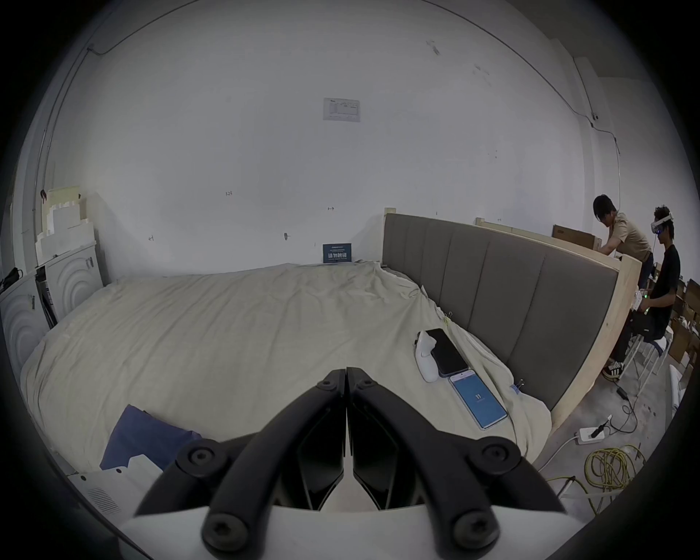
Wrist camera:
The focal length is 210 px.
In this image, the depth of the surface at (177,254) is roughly 102.9 cm.
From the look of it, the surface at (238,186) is 100.5 cm from the camera.
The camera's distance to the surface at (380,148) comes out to 109.7 cm.
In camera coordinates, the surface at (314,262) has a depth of 126.0 cm.
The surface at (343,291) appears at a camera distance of 80.6 cm.
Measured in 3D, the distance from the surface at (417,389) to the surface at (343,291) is 49.5 cm.
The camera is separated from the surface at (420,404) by 34.0 cm.
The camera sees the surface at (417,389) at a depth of 37.5 cm.
